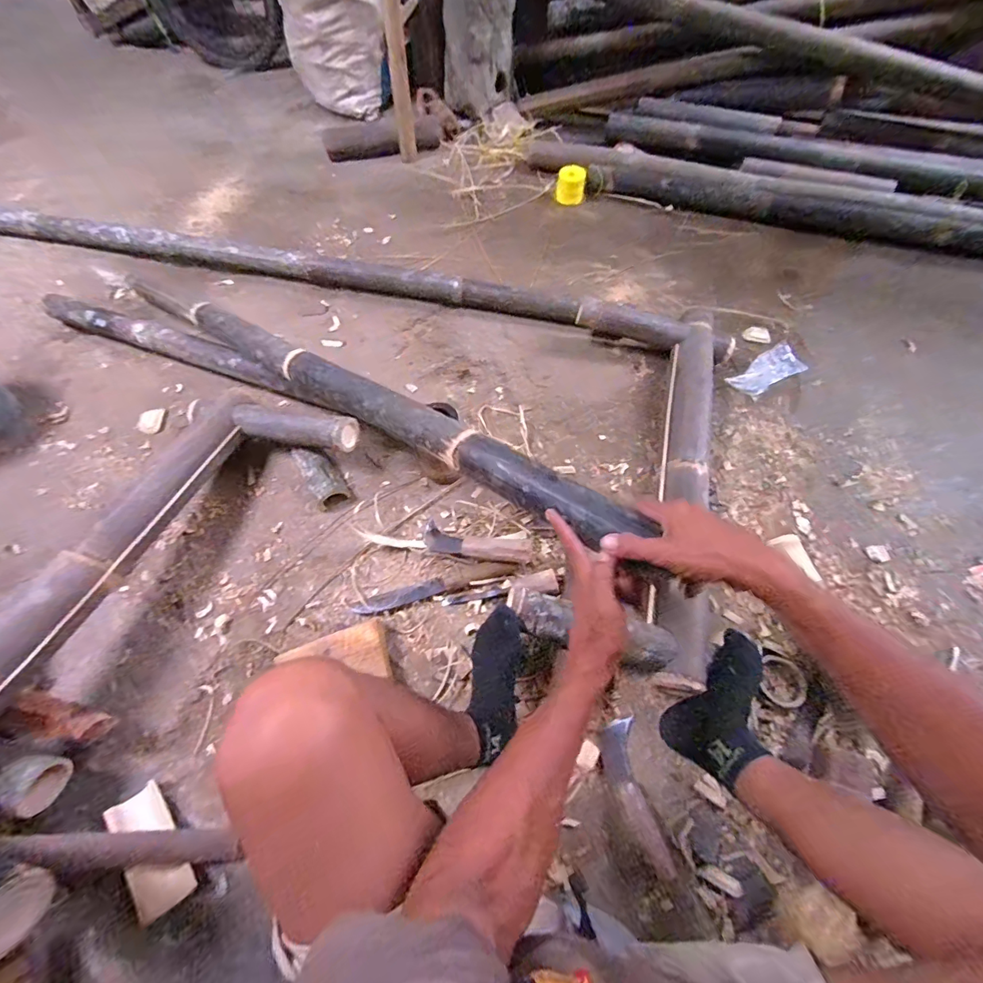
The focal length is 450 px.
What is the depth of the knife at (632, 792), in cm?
65.9
